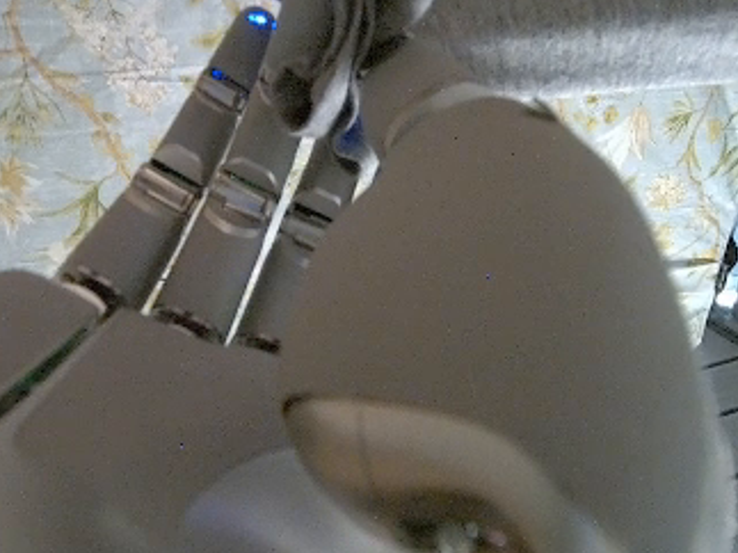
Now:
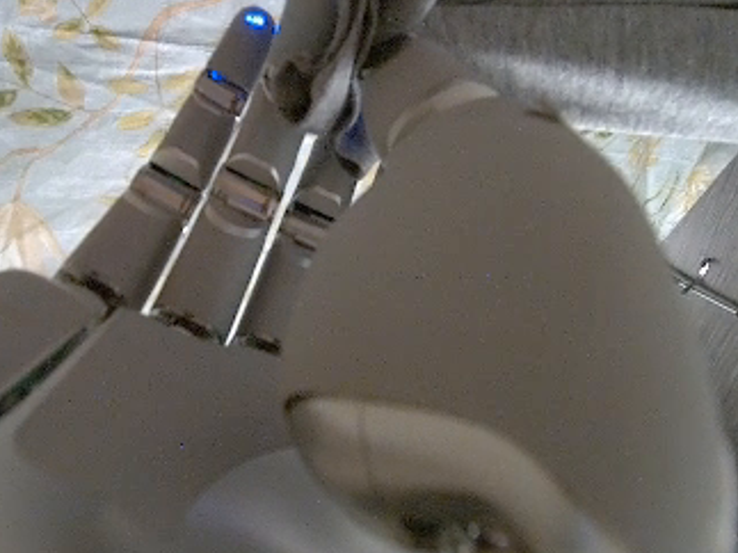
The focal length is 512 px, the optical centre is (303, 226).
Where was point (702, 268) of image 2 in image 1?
out of view
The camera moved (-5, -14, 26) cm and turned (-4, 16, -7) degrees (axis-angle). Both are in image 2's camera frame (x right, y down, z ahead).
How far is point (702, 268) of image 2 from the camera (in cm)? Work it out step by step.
In image 1: out of view, so can't triangulate
Depth by eye ≈ 178.9 cm
